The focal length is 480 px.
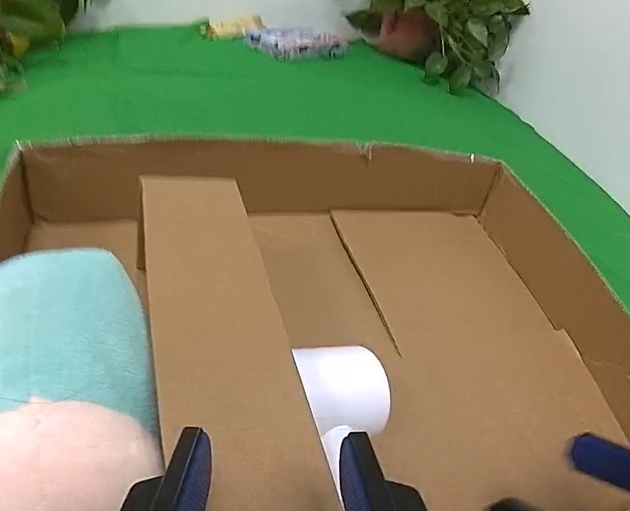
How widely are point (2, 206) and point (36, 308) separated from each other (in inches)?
6.07

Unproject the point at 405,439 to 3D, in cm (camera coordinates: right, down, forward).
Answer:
(5.9, 11.5, 28.0)

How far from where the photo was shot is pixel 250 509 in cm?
14.2

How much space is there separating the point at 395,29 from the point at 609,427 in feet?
3.48

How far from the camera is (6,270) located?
17.5cm

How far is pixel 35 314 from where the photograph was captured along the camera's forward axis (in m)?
0.16

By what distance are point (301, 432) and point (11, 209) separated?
26.4cm

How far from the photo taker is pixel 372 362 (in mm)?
252

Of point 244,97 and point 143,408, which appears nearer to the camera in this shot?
point 143,408

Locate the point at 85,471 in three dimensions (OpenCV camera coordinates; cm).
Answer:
(-7.3, 6.7, 12.7)

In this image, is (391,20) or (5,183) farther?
(391,20)

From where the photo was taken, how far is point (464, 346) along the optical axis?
1.167 feet

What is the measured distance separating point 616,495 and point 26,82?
950 mm

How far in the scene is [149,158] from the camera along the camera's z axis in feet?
1.20

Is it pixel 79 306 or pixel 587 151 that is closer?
pixel 79 306

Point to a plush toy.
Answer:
(55, 401)

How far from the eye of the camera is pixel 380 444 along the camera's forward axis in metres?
0.27

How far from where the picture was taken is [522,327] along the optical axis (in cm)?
39.2
